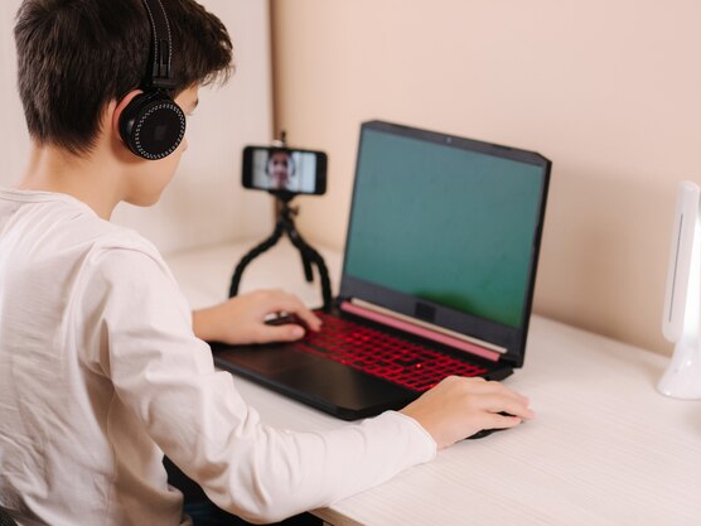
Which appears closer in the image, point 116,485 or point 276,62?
point 116,485

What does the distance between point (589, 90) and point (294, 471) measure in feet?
2.58

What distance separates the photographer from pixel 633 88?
1.51 m

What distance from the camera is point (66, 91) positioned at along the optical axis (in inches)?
42.8

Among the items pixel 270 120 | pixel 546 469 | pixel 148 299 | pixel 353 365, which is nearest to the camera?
pixel 148 299

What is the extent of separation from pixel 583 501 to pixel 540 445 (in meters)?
0.13

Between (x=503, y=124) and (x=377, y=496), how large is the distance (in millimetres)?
763

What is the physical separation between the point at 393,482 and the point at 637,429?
333 mm

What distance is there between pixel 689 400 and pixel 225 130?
100 centimetres

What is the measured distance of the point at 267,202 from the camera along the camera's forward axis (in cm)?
211

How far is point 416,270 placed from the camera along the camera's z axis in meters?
1.58

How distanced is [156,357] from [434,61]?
94cm

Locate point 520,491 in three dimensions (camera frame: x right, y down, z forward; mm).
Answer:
(179, 241, 1141)

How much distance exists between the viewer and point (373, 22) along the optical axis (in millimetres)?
1867

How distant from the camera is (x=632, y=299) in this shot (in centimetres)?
158

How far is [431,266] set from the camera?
1559 millimetres

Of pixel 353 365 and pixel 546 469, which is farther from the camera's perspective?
pixel 353 365

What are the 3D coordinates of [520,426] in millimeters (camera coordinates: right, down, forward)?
(203, 196, 1295)

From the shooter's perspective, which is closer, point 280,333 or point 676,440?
point 676,440

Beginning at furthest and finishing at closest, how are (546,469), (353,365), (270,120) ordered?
(270,120)
(353,365)
(546,469)

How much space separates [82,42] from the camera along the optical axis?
3.49ft

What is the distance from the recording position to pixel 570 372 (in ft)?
4.82

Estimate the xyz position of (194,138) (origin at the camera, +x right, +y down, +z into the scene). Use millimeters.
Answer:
(-282, -226, 1946)
